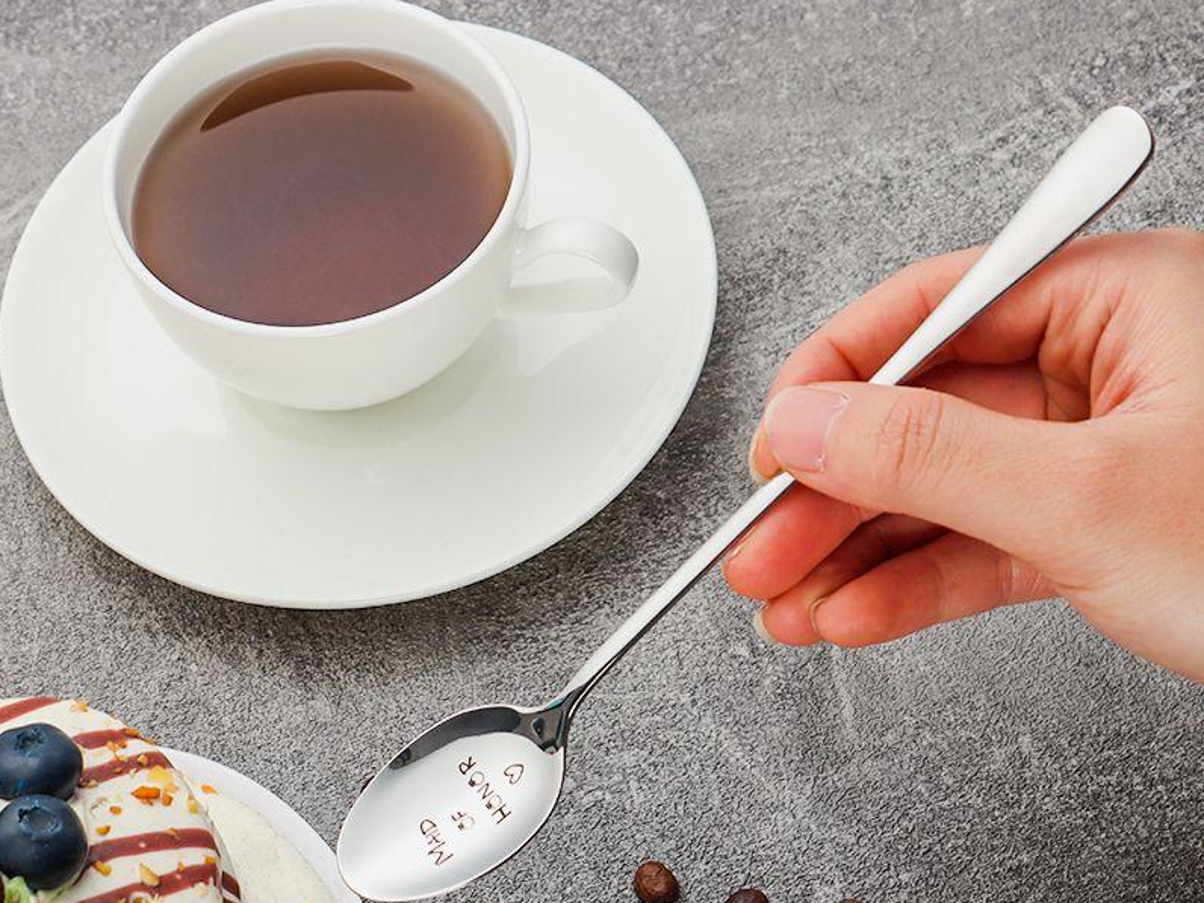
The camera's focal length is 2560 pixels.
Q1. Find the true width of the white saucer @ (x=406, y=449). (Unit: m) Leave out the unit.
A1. 0.145

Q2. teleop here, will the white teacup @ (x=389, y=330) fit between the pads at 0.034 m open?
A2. no

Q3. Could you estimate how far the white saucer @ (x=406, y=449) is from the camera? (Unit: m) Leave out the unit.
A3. 0.531

